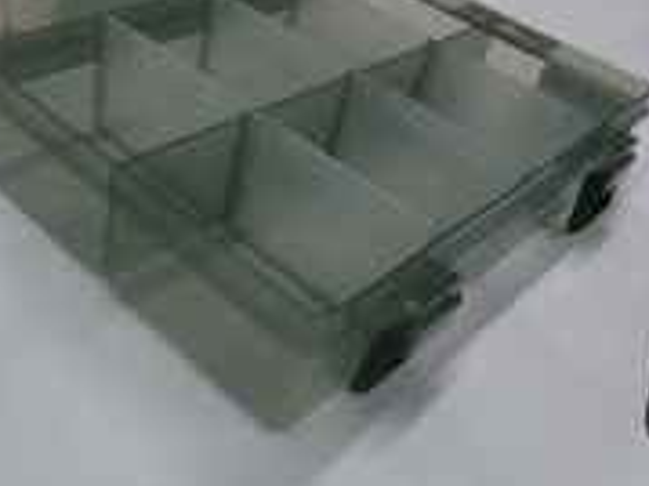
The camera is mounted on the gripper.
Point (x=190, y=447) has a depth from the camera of 177 mm.
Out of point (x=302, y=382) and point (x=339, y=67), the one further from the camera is point (x=339, y=67).
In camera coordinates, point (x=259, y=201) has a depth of 223 mm.
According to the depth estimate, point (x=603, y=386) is 231 mm from the camera.
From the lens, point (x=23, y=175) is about 213 mm away.
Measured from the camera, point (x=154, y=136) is 242 mm away.
